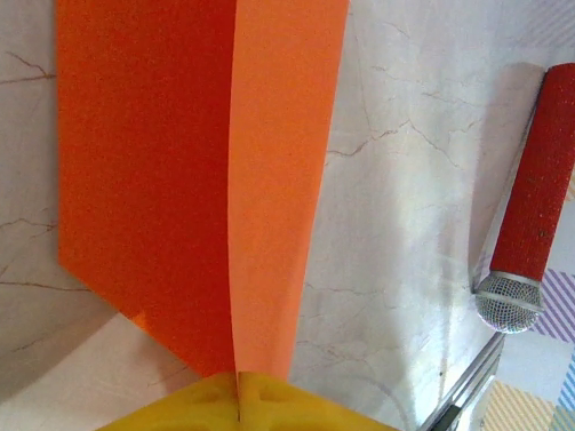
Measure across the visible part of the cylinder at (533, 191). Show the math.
True size ~ 23.5 cm
Edges: (498, 330), (566, 63)
Size in pixels = sqrt((566 - 498)**2 + (330 - 63)**2) = 276 px
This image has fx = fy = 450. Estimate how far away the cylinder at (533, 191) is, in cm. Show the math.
Depth = focal length * true size / size in pixels = 450 * 23.5 / 276 = 38.3 cm
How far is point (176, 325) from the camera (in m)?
0.09
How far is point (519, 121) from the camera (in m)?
0.37
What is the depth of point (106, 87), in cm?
8.0
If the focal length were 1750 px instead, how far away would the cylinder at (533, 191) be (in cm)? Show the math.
Depth = focal length * true size / size in pixels = 1750 * 23.5 / 276 = 149.0 cm
